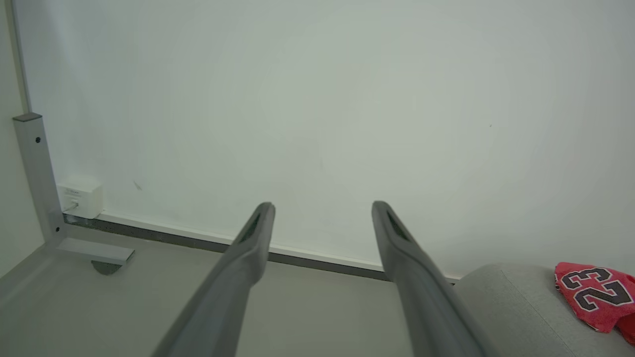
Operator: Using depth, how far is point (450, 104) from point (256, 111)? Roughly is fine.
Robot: 48 centimetres.
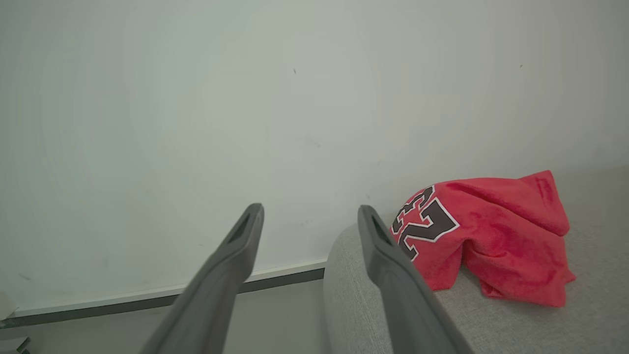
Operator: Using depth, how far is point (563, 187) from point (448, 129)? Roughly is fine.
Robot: 30 centimetres.
